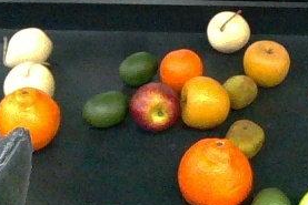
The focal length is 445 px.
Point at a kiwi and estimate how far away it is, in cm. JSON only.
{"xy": [246, 136], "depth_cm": 66.0}
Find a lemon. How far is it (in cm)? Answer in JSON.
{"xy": [205, 102], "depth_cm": 70.3}
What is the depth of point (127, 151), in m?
0.689
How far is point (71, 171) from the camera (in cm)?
65.4
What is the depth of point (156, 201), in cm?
60.9
